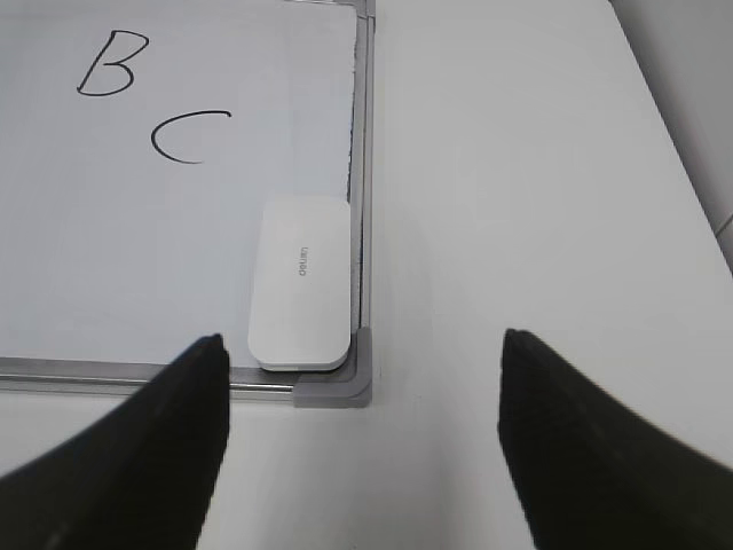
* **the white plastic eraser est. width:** 0.062 m
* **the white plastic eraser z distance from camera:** 0.372 m
